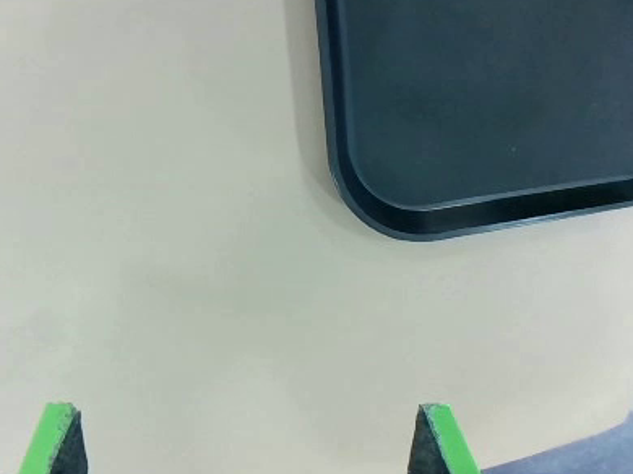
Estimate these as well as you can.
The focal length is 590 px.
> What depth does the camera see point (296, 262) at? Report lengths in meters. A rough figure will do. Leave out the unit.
0.33
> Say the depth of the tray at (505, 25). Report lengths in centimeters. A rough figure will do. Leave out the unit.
30
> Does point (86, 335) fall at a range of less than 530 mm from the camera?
Yes
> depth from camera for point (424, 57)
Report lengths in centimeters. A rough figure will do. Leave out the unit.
29
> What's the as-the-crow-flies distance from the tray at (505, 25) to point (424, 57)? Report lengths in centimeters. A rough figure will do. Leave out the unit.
5
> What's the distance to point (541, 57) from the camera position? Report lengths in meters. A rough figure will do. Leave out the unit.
0.31
